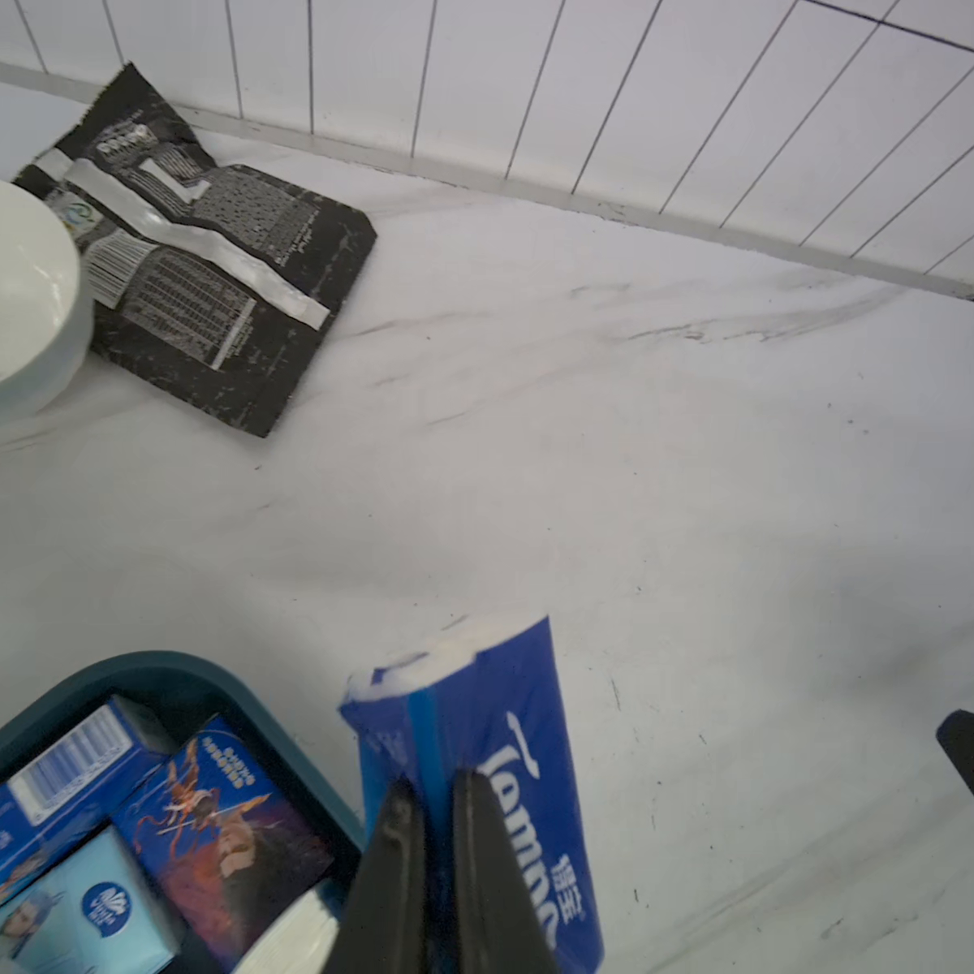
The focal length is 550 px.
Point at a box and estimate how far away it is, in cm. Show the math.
Location: (61, 796)
Edge pixels: (3, 783), (60, 855)
Span in pixels = √((60 − 3)² + (855 − 783)²) = 92 px
Actual span ≈ 3.1 cm
Depth = focal length × actual span / span in pixels = 550 × 3.1 / 92 = 18.5 cm
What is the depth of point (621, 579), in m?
0.312
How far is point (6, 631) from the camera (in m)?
0.248
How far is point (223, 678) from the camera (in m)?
0.199
